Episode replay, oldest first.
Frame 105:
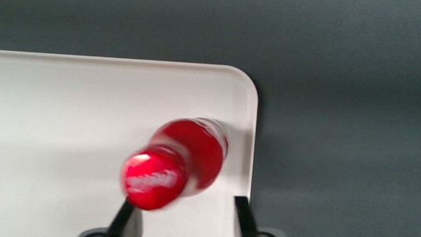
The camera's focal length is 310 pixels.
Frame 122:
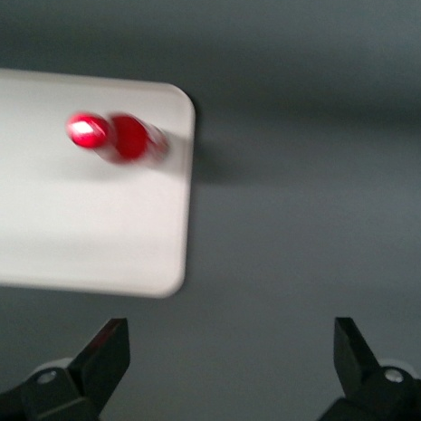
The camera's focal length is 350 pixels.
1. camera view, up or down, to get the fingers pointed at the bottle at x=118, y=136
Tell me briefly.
That's a move up.
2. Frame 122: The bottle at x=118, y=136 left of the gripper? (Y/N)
Y
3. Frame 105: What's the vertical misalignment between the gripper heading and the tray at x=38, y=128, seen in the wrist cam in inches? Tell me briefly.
Jog 0.2in up.
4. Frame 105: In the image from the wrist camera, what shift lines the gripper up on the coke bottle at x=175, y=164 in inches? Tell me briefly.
Move 0.1in to the left and 1.2in up to align with the coke bottle at x=175, y=164.
